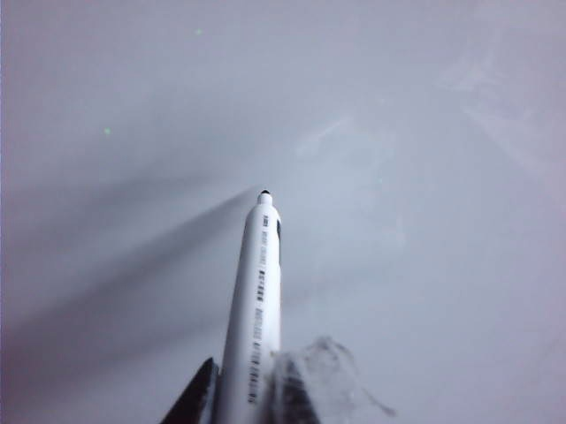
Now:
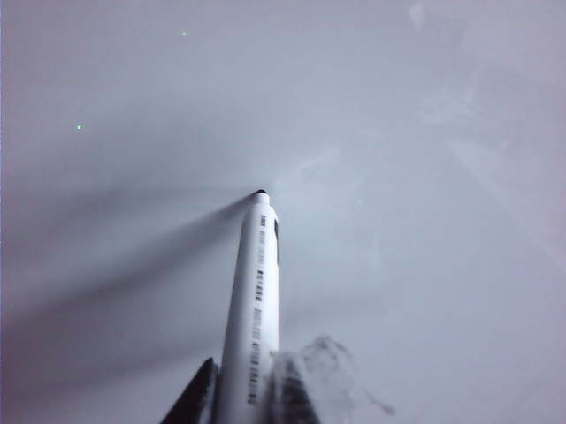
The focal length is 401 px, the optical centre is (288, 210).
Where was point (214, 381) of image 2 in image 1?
on the gripper
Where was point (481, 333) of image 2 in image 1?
[508, 304]
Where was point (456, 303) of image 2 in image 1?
[483, 278]
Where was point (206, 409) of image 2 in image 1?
on the gripper
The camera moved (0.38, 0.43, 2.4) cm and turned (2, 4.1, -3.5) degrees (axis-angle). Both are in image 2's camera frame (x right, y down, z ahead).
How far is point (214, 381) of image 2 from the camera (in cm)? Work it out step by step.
Match in image 1: it moves with the camera, so can't triangulate
Estimated depth ≈ 8.8 cm
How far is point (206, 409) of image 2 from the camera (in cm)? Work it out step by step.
Match in image 1: it moves with the camera, so can't triangulate
Estimated depth ≈ 7.8 cm
